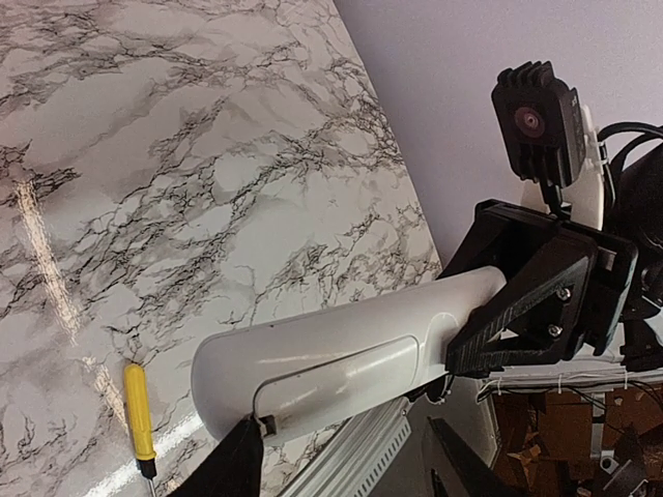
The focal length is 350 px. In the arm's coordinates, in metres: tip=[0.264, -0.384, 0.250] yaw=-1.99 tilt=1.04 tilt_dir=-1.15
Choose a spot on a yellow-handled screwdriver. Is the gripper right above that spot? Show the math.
Yellow-handled screwdriver: pixel (135, 373)
Where the gripper would land: (310, 430)
Offset right in the image ≈ 0.002 m
Offset up in the image ≈ 0.002 m
Image right, in the arm's axes = (cos(yaw), sin(yaw)) = (cos(-1.99), sin(-1.99)) = (-0.407, -0.913)
Image up, in the arm's axes = (-sin(yaw), cos(yaw)) = (0.913, -0.407)
Move = offset right × image right + offset up × image up = 0.002 × (-0.407, -0.913) + 0.002 × (0.913, -0.407) = (0.001, -0.003) m
Target = tip + move = (0.264, -0.384) + (0.001, -0.003) = (0.265, -0.387) m
Distance to move = √(0.001² + (-0.003)²) = 0.003 m
Lined up (within 0.02 m)? 0.003 < 0.02, so yes
